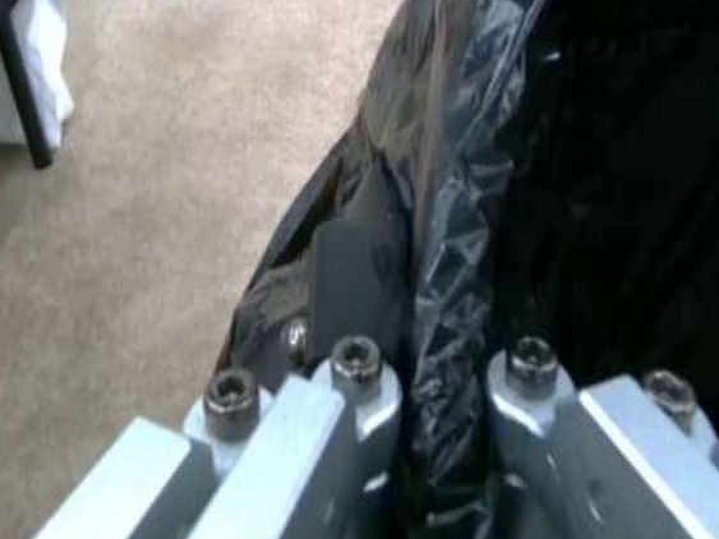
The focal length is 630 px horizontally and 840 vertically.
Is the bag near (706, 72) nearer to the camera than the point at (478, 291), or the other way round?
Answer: point at (478, 291)
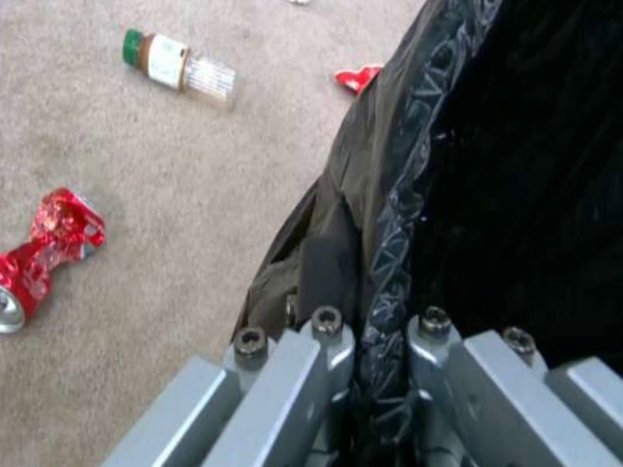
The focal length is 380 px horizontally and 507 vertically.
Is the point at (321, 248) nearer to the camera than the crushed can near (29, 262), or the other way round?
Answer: point at (321, 248)
